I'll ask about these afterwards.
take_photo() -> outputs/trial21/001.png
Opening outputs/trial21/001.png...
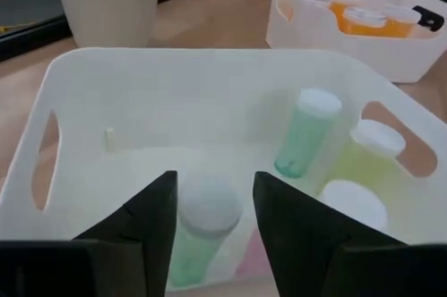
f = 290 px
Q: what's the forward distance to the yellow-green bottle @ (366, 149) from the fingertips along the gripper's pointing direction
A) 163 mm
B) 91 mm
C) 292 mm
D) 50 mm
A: D
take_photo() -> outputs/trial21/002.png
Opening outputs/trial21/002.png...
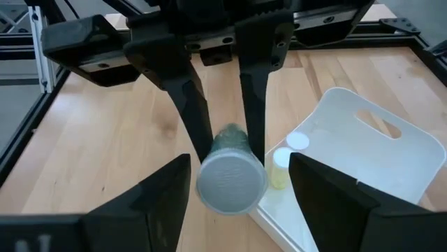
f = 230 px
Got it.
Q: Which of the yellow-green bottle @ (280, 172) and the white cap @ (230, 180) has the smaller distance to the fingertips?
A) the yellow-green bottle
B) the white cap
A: B
